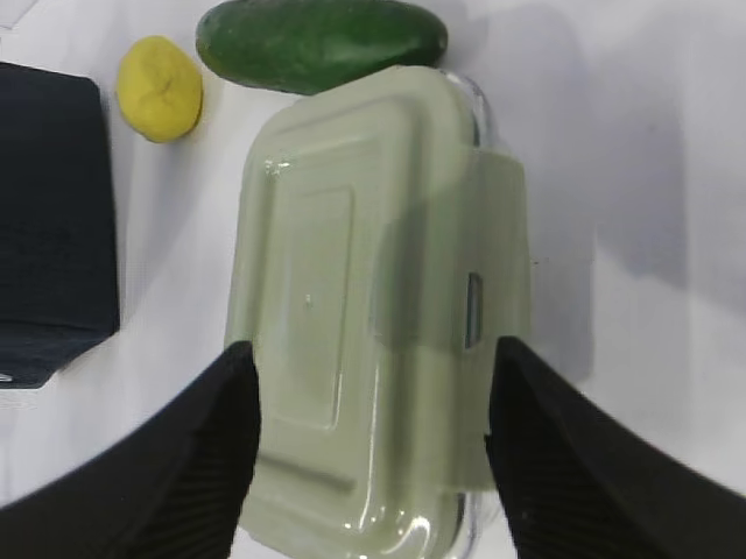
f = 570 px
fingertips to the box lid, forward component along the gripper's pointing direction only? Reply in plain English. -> Along the tool axis, the box lid sits beyond the tool tip by 3 cm.
